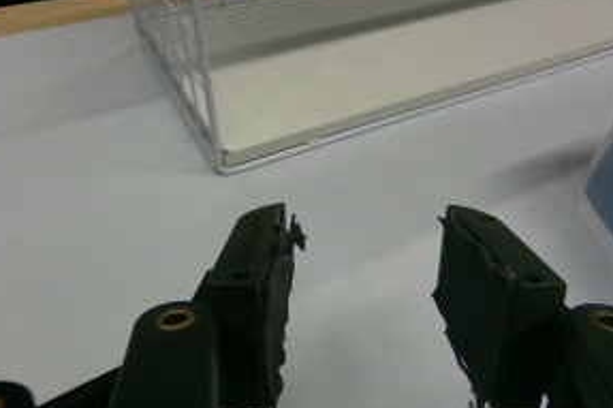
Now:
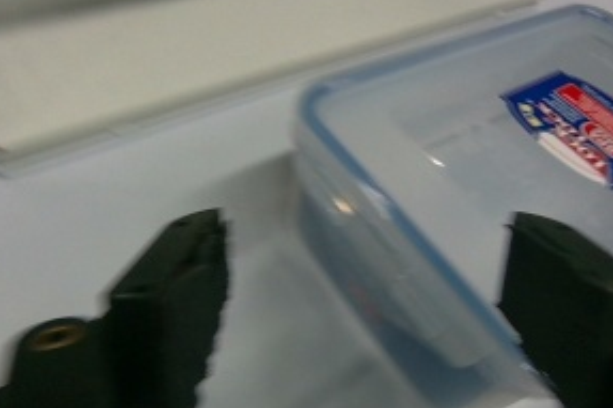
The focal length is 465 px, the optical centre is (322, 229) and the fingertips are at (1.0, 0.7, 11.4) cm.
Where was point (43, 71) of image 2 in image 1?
[259, 96]
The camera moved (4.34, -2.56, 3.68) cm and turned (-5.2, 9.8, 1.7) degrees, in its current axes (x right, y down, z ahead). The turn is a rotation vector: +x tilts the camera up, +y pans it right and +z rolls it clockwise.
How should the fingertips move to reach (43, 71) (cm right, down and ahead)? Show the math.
Same point in image 1: (259, 96)
Lens distortion: small
Corrected for the turn = (259, 96) rotated by (5.2, -9.8, -1.7) degrees = (167, 46)
Disparity in x = 167 - 43 = 124 px
Pixels from centre = 167 - 322 = -155 px
Depth = (focal length * move right - pixels from centre * move ahead) / disparity = (465 * 4.34 - (-155) * 3.68) / 124 = (2018.1 - (-570.4)) / 124 = 2588.5 / 124 = 20.9 cm
Right of the camera ≈ -12.7 cm
Down from the camera ≈ -7.2 cm
From the fingertips = (right, down, depth) - fingertips = (-12.7, -7.2, 20.9) - (1.0, 0.7, 11.4) = (-13.7, -7.9, 9.5) cm
Between the fingers? no
